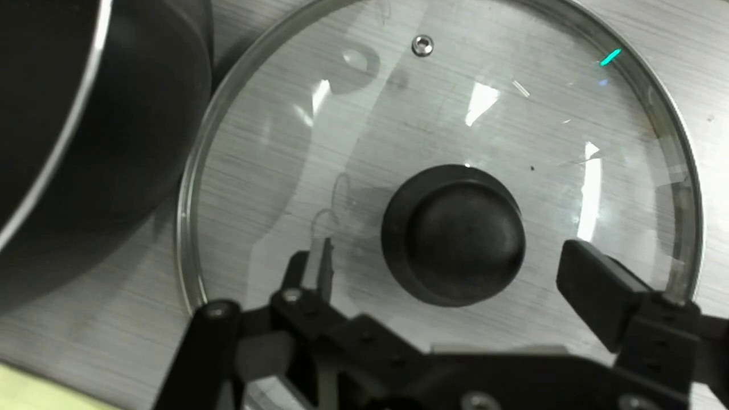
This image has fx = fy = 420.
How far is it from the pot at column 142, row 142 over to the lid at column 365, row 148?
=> Best guess: 4.2 inches.
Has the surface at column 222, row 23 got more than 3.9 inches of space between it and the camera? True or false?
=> True.
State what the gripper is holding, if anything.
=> The gripper doesn't appear to be holding anything; its open fingers are on either side of a black knob.
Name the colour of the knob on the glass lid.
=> Black
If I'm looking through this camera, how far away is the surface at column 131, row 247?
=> That's 8.4 inches.
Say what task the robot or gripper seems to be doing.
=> Picking up or placing a glass lid
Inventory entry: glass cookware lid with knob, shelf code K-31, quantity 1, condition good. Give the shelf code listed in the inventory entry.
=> The shelf code listed is K-31.
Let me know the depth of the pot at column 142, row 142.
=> Approximately 5.0 inches.
